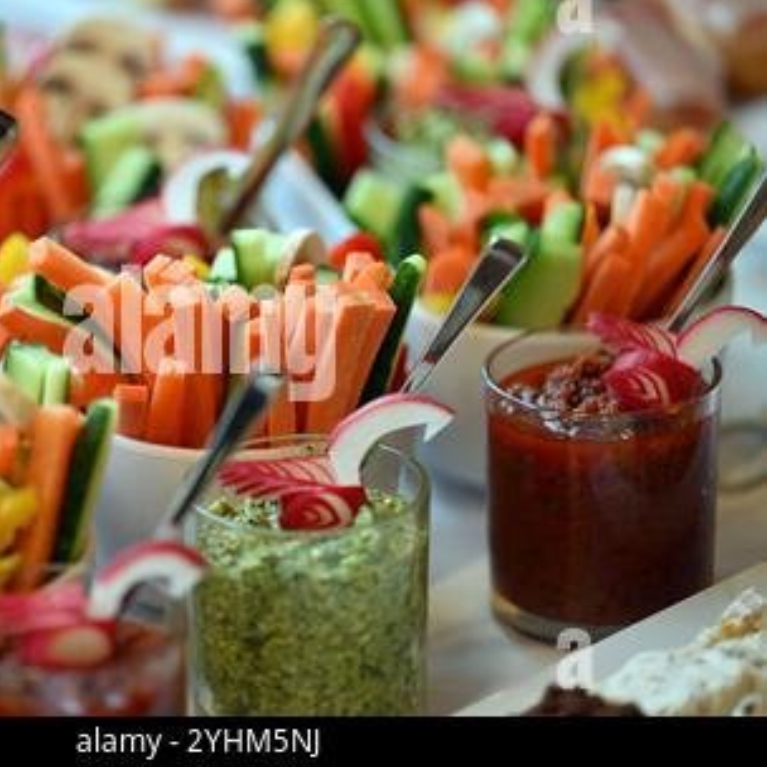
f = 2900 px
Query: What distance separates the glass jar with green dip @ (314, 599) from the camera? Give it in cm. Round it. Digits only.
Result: 87
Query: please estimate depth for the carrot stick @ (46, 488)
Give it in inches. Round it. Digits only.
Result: 34
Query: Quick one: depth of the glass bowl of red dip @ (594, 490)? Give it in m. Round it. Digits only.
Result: 0.95
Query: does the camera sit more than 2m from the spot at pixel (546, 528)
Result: Nope.
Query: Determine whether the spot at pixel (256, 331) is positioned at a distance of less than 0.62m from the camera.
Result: Nope.
